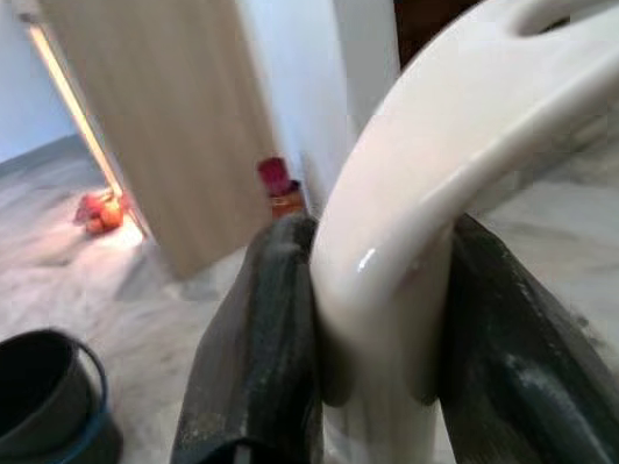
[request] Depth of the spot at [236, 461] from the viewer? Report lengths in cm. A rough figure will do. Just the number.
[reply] 8
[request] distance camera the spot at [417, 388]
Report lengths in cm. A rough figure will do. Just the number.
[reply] 7
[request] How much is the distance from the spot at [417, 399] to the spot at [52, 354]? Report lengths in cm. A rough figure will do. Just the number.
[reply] 109
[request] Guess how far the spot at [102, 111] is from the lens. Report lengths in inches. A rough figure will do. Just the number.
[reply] 45
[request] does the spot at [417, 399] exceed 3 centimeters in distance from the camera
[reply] yes
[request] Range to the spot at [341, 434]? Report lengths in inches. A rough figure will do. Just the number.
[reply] 3
